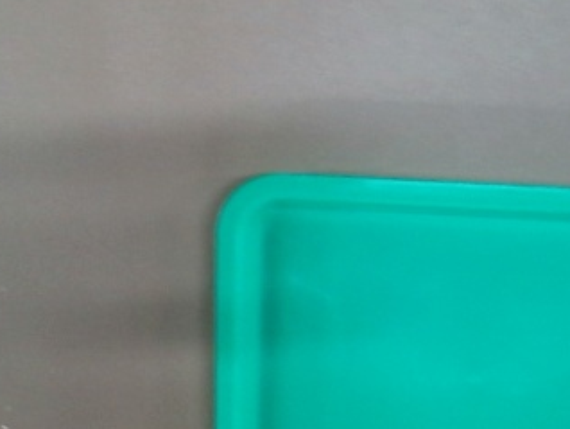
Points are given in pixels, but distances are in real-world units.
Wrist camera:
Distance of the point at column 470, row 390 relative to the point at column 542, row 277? 87 mm
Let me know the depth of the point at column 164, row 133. 425 mm
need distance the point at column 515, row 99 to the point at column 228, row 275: 197 mm
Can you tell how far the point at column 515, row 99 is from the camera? 410 mm
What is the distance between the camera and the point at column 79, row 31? 418 mm
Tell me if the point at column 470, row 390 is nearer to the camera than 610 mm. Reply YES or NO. YES
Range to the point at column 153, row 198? 431 mm
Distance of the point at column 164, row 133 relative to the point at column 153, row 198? 39 mm
